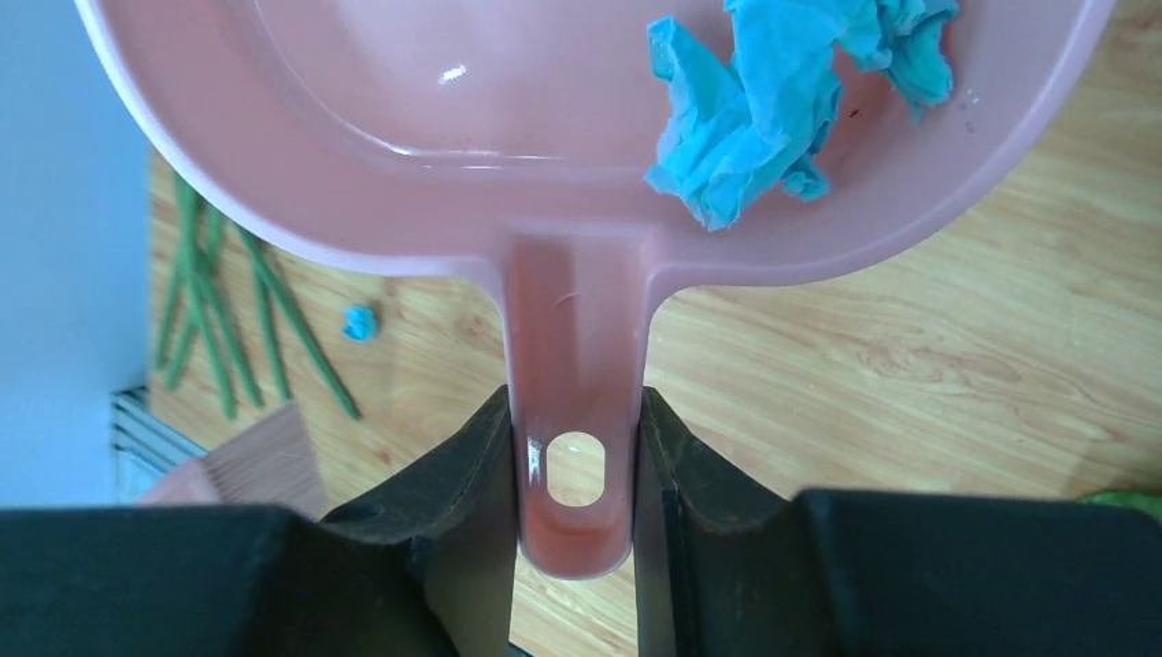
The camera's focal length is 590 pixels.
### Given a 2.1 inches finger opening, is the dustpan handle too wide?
No

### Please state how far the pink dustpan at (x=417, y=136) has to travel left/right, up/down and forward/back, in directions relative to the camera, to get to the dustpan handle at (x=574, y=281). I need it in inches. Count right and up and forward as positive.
+1.2, -1.2, -0.4

